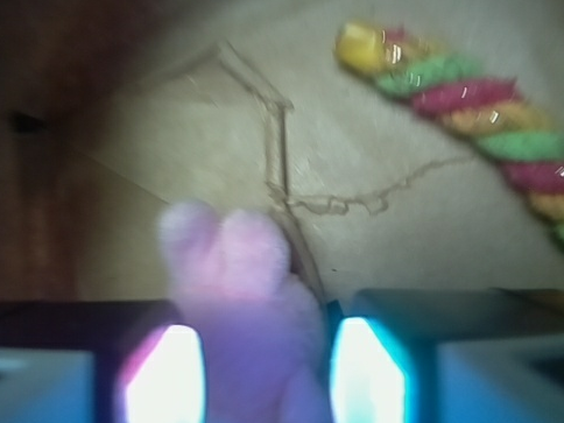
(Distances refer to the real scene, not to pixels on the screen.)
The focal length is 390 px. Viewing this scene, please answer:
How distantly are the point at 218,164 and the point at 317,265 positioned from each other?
46 mm

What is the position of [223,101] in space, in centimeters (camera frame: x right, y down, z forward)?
(-1.9, -3.6, 12.5)

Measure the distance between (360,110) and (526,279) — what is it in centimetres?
6.3

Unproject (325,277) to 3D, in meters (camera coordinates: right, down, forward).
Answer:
(0.013, 0.020, 0.117)

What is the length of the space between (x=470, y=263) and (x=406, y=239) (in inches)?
0.69

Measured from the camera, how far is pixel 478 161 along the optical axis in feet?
0.344

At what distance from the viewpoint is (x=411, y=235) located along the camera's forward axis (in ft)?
0.363

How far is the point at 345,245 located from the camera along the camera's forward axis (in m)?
0.116

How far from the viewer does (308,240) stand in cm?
11.9

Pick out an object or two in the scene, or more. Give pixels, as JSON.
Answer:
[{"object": "bunny", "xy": [248, 336]}]

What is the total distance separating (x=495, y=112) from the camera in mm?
96

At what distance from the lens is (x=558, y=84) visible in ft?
0.320

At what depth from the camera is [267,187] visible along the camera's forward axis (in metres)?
0.122

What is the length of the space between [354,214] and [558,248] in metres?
0.053

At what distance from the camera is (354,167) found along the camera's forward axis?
114 millimetres
